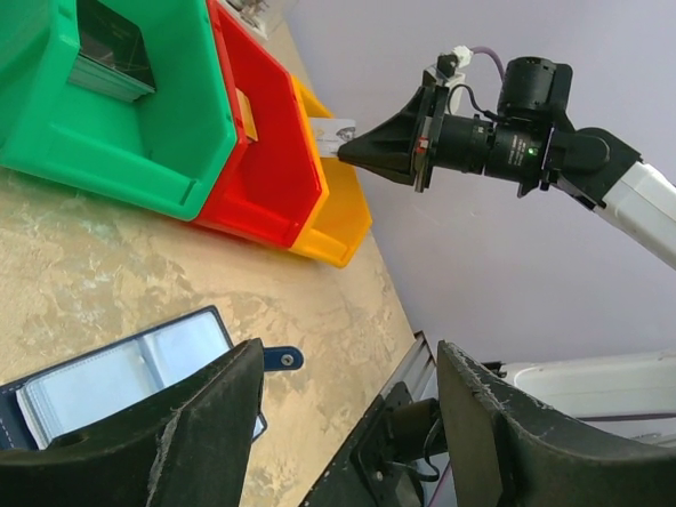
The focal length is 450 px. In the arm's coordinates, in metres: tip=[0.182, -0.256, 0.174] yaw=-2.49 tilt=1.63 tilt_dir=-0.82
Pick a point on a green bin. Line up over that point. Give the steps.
Green bin: pixel (105, 147)
Where the gripper would land: (45, 468)
Error right in the image ≈ -0.078 m (measured parallel to the ground, though from here the point appears right of the landing spot)
Error up in the image ≈ 0.135 m
Image right, in the arm's axes = (cos(yaw), sin(yaw)) = (cos(-2.49), sin(-2.49)) = (-0.795, -0.606)
Image up, in the arm's axes = (-sin(yaw), cos(yaw)) = (0.606, -0.795)
Move = error right × image right + error up × image up = -0.078 × (-0.795, -0.606) + 0.135 × (0.606, -0.795) = (0.144, -0.060) m
Goal = tip + move = (0.182, -0.256) + (0.144, -0.060) = (0.326, -0.316) m
Distance to move = √(0.144² + (-0.060)²) = 0.156 m
Lined up already (within 0.02 m)? 0.156 ≥ 0.02, so no
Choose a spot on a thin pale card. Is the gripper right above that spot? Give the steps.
Thin pale card: pixel (334, 131)
Where the gripper would land: (45, 468)
Error right in the image ≈ 0.057 m
Error up in the image ≈ 0.374 m
Image right, in the arm's axes = (cos(yaw), sin(yaw)) = (cos(-2.49), sin(-2.49)) = (-0.795, -0.606)
Image up, in the arm's axes = (-sin(yaw), cos(yaw)) = (0.606, -0.795)
Move = error right × image right + error up × image up = 0.057 × (-0.795, -0.606) + 0.374 × (0.606, -0.795) = (0.181, -0.332) m
Goal = tip + move = (0.182, -0.256) + (0.181, -0.332) = (0.363, -0.588) m
Distance to move = √(0.181² + (-0.332)²) = 0.378 m
Lined up (within 0.02 m)? 0.378 ≥ 0.02, so no
